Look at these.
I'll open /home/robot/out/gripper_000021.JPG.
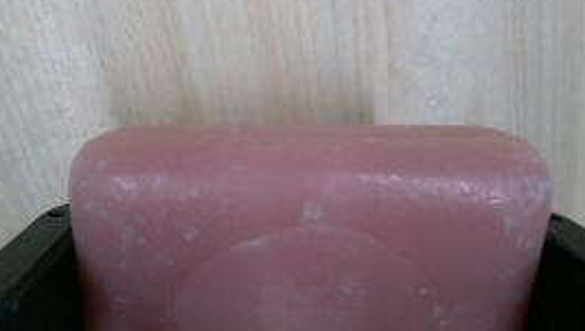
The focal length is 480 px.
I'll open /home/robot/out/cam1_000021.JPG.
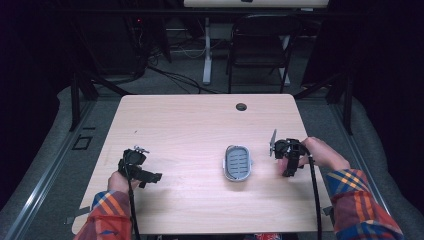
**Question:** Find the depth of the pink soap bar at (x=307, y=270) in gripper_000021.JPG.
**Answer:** 2.7 in

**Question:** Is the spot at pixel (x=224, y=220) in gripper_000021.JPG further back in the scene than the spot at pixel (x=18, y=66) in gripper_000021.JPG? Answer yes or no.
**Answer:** no

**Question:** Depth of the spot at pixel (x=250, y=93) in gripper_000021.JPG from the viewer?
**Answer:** 4.7 in

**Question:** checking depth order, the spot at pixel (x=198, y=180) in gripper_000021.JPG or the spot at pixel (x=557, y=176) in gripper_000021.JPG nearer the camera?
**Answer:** the spot at pixel (x=198, y=180) in gripper_000021.JPG

